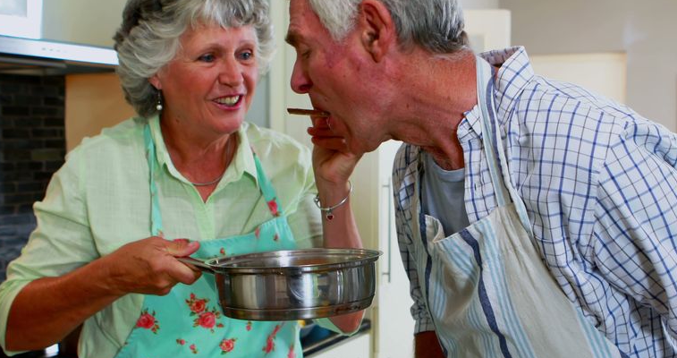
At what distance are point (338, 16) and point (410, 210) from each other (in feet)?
1.23

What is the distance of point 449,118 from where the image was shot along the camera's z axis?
1072 mm

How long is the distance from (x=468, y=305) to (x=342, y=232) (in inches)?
19.1

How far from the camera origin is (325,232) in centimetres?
160

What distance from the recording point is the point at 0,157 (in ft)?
7.72

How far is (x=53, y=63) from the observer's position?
2.02 meters

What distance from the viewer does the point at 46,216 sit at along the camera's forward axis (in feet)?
4.79

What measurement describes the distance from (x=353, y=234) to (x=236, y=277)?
43 centimetres

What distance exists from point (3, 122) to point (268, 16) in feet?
3.63

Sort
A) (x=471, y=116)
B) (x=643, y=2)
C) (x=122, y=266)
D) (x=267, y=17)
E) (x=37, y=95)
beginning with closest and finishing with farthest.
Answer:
(x=471, y=116) < (x=122, y=266) < (x=267, y=17) < (x=37, y=95) < (x=643, y=2)

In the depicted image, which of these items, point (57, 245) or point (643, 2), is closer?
point (57, 245)

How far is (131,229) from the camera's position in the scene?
1.49m

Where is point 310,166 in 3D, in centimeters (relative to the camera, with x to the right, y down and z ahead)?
(-6, -3, 169)

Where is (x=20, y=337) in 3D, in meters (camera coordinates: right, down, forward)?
(-0.57, 0.28, 1.45)

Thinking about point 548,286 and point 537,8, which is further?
point 537,8

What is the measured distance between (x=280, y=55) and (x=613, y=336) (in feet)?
6.52

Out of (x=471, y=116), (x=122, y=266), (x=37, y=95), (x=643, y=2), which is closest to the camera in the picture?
(x=471, y=116)

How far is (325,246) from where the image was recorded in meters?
1.62

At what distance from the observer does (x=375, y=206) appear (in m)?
2.79

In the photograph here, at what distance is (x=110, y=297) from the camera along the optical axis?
1.33 m

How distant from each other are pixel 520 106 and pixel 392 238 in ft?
6.30

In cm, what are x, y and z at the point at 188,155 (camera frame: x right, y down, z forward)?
(-30, -5, 160)

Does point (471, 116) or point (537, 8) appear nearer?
point (471, 116)
